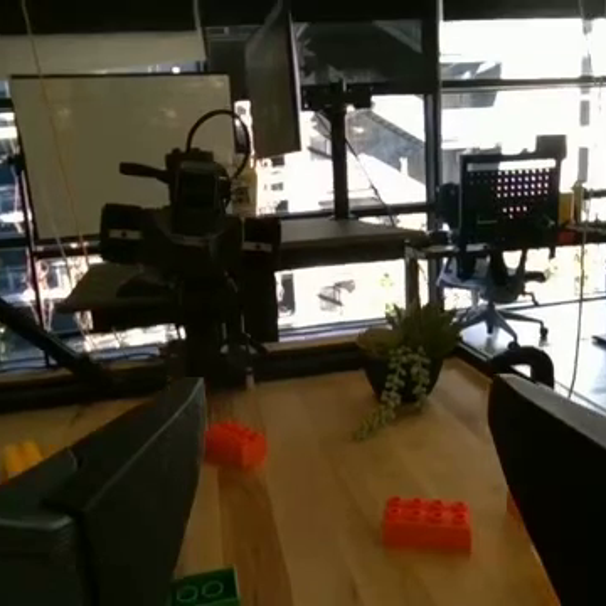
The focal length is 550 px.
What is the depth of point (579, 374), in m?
2.808
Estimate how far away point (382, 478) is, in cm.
49.6
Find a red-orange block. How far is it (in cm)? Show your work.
Position in the image: (428, 522)
Opposite edges: (382, 521), (468, 526)
Span in pixels = sqrt((468 - 382)^2 + (526 - 521)^2) = 86 px
Actual span ≈ 6.2 cm
Distance = focal length * actual span / span in pixels = 550 * 6.2 / 86 = 39.7 cm
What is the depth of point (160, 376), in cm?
74.4
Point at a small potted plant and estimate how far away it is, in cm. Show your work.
Position in the image: (409, 345)
Opposite edges: (361, 349), (432, 388)
Span in pixels = sqrt((432 - 361)^2 + (388 - 349)^2) = 81 px
Actual span ≈ 9.5 cm
Distance = focal length * actual span / span in pixels = 550 * 9.5 / 81 = 64.5 cm
